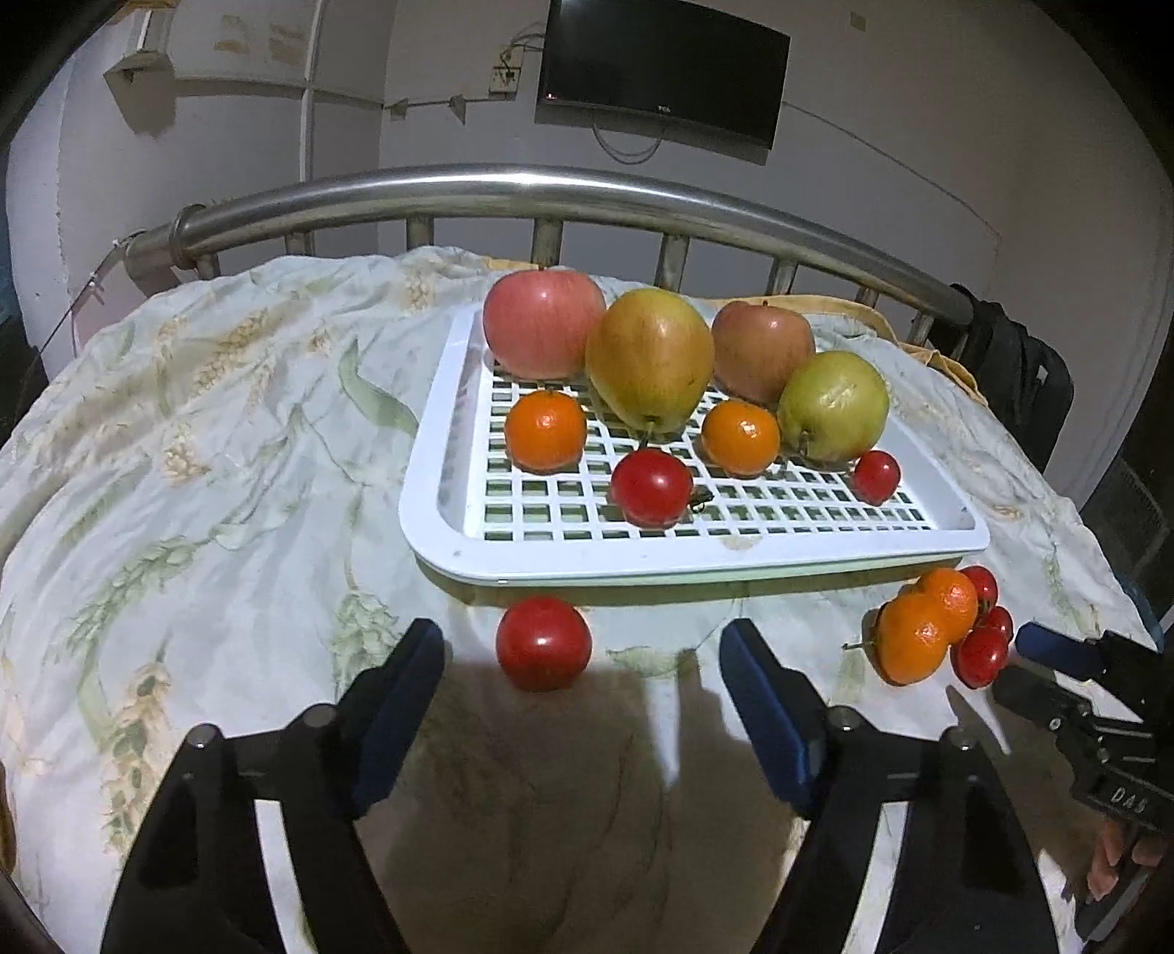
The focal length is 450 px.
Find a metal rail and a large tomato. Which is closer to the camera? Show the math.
Metal rail: pixel (552, 197), depth ≈ 36.9 cm
Large tomato: pixel (544, 637), depth ≈ 13.1 cm
Comparison: 13.1 < 36.9
Closer to the camera: large tomato
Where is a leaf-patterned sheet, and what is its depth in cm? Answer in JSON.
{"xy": [205, 555], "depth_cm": 14.4}
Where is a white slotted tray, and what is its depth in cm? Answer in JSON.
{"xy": [478, 518], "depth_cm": 18.1}
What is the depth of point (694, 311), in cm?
21.6
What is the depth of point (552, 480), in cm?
20.3
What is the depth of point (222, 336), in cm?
24.6
